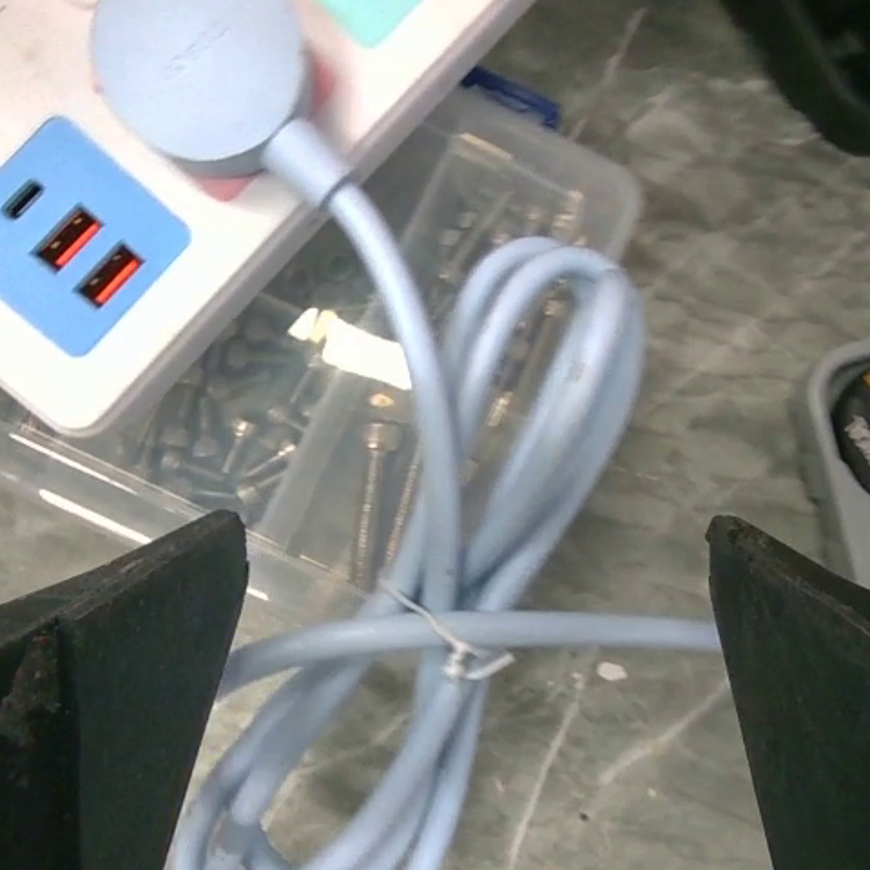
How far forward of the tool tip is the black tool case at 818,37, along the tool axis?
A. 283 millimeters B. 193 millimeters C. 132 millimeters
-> C
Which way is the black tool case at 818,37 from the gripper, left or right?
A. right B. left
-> A
